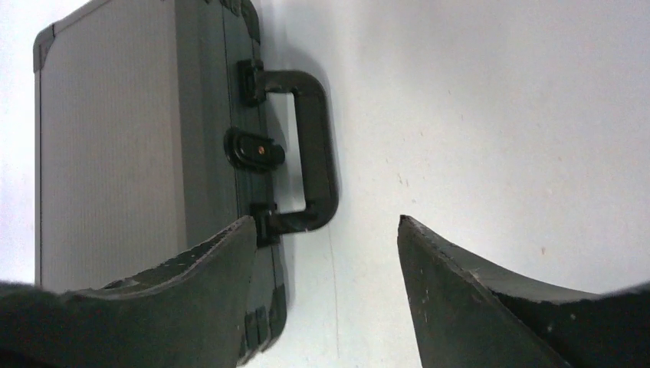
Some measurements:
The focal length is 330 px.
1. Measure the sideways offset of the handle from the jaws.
Estimate: 27 mm to the left.
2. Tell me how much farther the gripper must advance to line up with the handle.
159 mm ahead.
